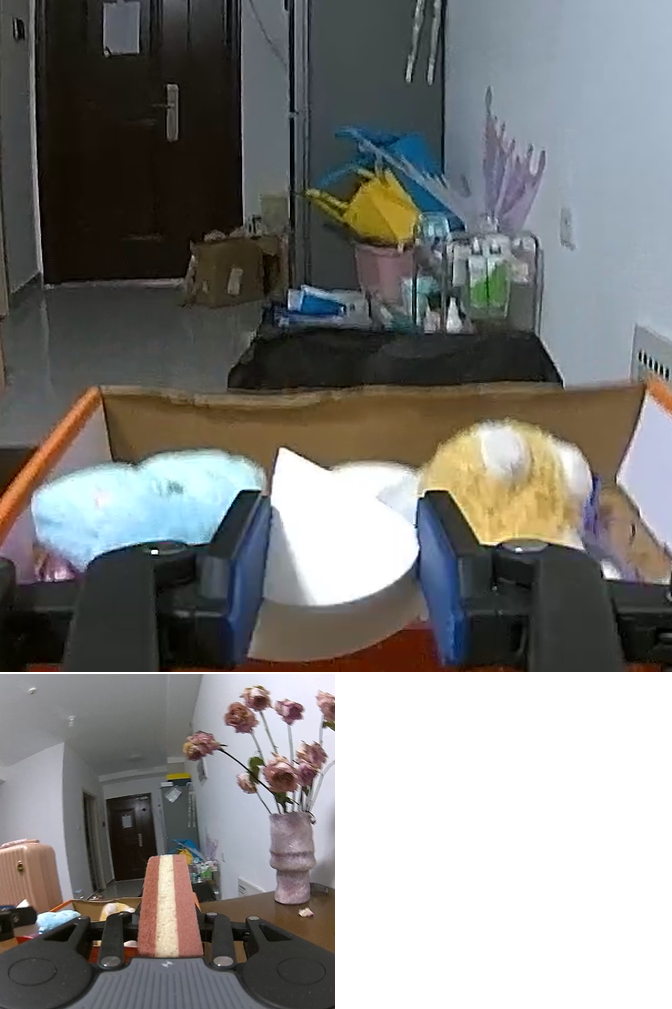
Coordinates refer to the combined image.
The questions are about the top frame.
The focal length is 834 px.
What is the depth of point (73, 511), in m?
0.28
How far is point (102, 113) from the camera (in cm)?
450.8
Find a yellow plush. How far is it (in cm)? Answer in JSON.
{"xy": [502, 471], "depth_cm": 28.3}
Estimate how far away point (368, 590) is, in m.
0.14
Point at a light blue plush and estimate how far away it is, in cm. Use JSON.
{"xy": [130, 505], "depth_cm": 27.7}
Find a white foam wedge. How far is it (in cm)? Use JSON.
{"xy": [324, 582], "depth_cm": 14.1}
